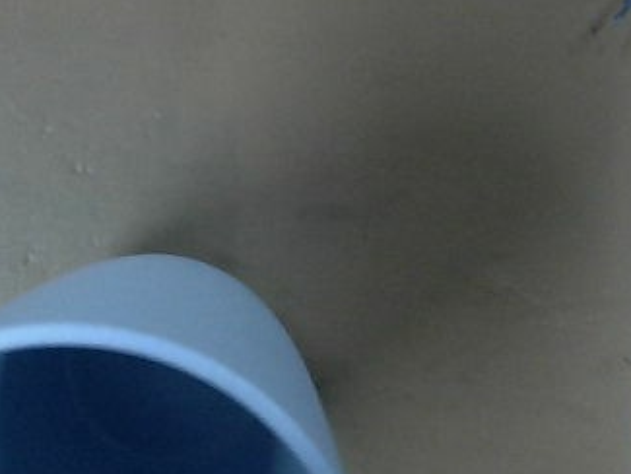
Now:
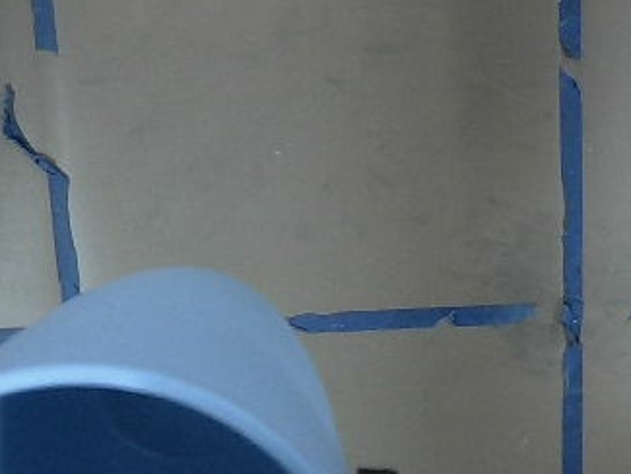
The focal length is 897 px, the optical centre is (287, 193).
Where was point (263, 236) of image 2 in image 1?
out of view
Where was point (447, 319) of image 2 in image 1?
out of view
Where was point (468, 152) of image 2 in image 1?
[473, 414]
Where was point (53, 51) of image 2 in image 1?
out of view
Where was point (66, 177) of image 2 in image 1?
out of view
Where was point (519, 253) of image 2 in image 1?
out of view
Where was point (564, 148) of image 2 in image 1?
out of view
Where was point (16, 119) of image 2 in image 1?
out of view
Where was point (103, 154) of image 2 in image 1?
out of view
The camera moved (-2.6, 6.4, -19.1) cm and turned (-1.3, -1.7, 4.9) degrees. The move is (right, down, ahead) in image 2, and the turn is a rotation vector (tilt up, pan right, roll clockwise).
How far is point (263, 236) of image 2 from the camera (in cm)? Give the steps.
In image 1: out of view, so can't triangulate
Depth by eye ≈ 41.9 cm
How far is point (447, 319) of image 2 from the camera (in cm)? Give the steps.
In image 1: out of view, so can't triangulate
Depth by eye ≈ 42.5 cm
